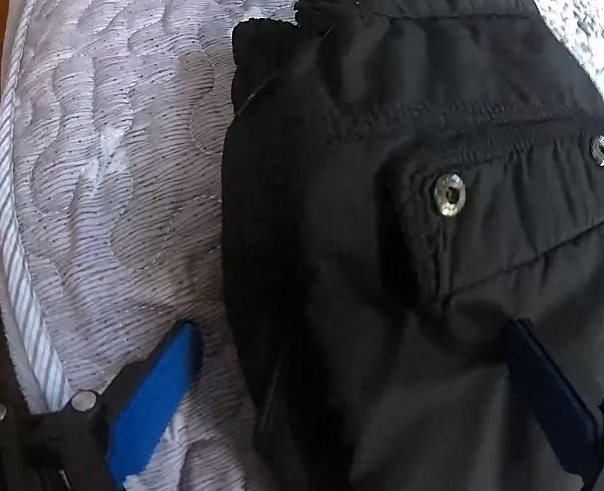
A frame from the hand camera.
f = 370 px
Depth to the quilted mattress @ column 112, row 117, please.
Answer:
126mm
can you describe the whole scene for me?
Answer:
a dark garment with visible seams and a flap pocket with metal snaps takes up the middle and right of the view. it's resting on a pale grey quilted surface that looks like a mattress, with striped piping along the left edge. a gripper's blue-padded fingers reach in from the bottom, one on the left and one on the right.
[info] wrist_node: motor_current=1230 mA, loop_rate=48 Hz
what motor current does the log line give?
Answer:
1230 mA
Measure the quilted mattress @ column 112, row 117 to the point at column 154, row 322, straight line.
Answer:
80mm
So how far is the point at column 155, row 23 from the point at column 287, row 103?
Answer:
100mm
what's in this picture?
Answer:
a black garment with a snap-button flap pocket is lying on a grey quilted surface, with two blue-padded gripper fingers at the bottom.
